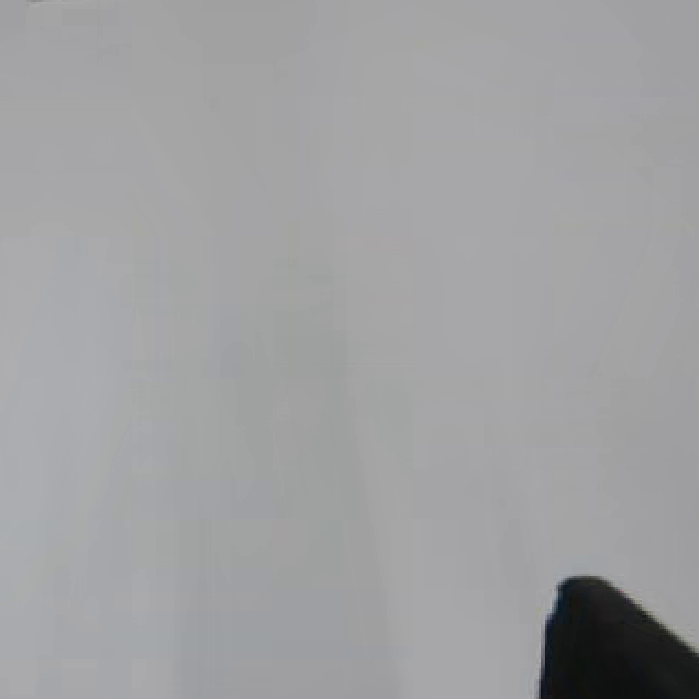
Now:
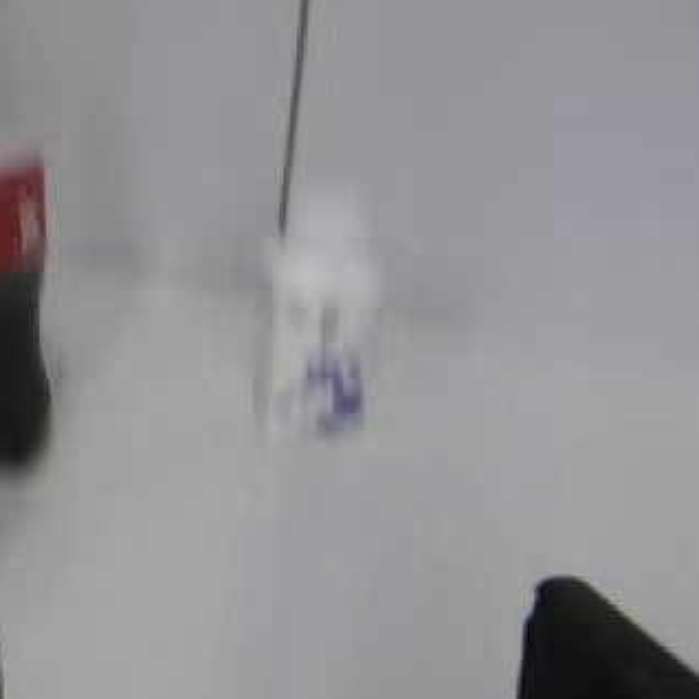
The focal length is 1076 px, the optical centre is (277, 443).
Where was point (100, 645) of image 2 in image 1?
out of view
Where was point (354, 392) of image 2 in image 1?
out of view
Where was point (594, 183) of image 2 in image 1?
out of view
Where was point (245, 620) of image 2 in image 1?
[42, 171]
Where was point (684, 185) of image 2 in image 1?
out of view
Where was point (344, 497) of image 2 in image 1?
[126, 29]
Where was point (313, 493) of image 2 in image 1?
[91, 31]
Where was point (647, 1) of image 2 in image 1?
out of view
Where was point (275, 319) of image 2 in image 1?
out of view
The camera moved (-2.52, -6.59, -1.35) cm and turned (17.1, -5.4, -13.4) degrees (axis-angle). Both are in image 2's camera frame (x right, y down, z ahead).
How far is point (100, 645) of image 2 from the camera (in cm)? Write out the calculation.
Same point in image 1: out of view, so can't triangulate
Depth ≈ 43.7 cm
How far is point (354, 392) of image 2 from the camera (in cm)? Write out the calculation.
Same point in image 1: out of view, so can't triangulate
Depth ≈ 55.4 cm
